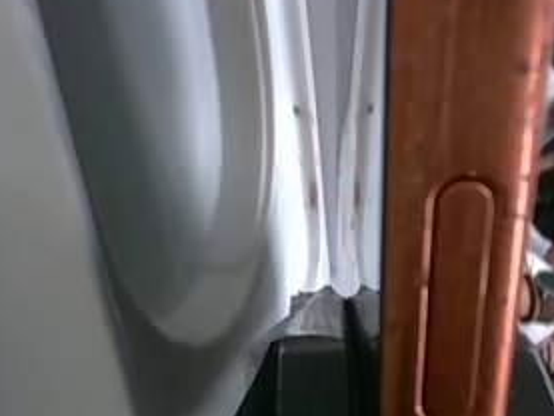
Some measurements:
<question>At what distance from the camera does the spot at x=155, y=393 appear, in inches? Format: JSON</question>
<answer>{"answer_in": 3}</answer>
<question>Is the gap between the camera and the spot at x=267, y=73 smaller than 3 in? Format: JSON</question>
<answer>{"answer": false}</answer>
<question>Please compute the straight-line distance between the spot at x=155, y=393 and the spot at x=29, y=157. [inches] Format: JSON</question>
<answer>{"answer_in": 1}</answer>
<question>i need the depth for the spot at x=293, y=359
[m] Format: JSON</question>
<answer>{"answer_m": 0.08}</answer>
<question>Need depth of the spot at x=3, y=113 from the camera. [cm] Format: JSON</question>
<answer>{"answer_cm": 7}</answer>
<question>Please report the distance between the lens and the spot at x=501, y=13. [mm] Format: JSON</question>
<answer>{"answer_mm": 55}</answer>
